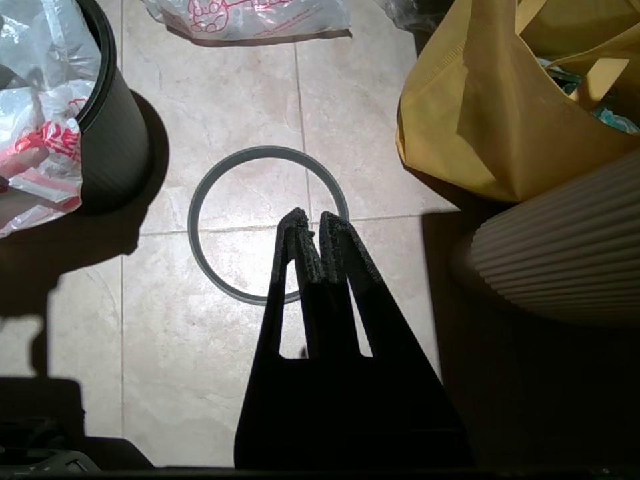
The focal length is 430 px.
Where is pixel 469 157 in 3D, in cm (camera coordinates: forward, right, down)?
(63.7, 21.1, -11.9)

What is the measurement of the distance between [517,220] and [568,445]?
0.374 meters

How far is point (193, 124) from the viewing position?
0.712 metres

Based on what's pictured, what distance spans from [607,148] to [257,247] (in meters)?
0.459

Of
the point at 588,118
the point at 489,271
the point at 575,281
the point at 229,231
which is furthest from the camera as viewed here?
the point at 229,231

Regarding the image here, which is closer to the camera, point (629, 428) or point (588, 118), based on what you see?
point (588, 118)

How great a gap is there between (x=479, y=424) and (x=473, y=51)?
20.46 inches

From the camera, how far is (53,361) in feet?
2.014

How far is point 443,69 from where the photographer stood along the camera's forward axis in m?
0.602

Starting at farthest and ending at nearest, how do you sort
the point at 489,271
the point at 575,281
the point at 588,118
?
1. the point at 489,271
2. the point at 575,281
3. the point at 588,118

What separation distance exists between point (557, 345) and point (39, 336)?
0.802 m

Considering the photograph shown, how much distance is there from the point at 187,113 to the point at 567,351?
724mm

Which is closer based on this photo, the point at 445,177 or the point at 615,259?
the point at 615,259

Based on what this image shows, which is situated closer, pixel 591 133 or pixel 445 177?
pixel 591 133

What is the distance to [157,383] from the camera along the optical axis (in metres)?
0.623

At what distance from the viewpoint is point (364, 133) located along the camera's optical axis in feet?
2.484

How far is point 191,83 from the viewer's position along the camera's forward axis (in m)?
0.728

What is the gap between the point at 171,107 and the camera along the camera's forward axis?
71.4 cm

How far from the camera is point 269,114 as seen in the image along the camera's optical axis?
0.734 metres

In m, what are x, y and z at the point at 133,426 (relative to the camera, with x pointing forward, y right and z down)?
(0.607, -0.275, 0.274)

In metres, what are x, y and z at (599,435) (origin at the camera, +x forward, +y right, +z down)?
(0.678, 0.417, 0.293)

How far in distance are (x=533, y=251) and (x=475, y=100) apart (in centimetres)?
21.1

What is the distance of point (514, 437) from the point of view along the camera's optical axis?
66.1 cm
